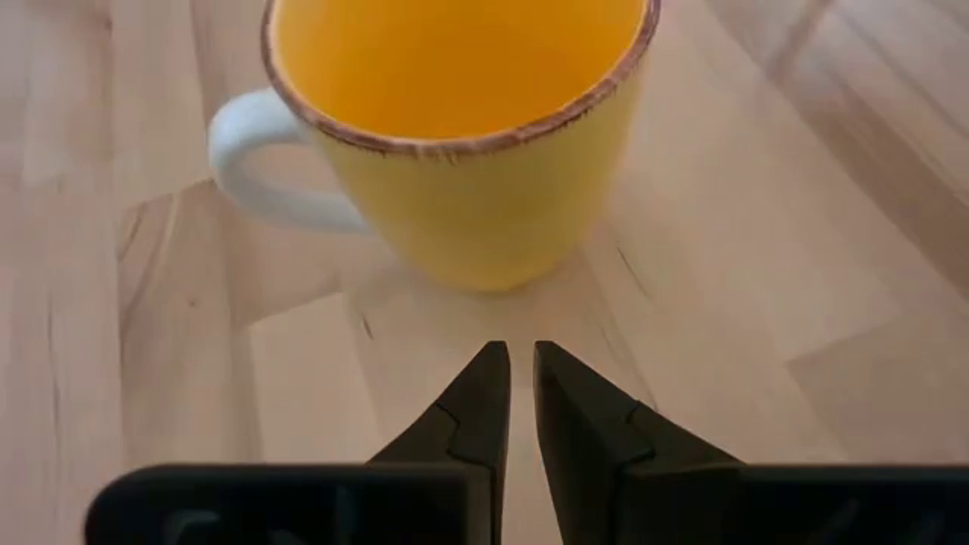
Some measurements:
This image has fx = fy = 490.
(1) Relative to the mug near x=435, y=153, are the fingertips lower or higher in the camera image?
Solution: lower
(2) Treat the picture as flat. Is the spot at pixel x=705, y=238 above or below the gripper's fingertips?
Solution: above
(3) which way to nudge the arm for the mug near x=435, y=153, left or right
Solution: left
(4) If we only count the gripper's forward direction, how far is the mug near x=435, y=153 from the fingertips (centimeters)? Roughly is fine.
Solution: 1 cm
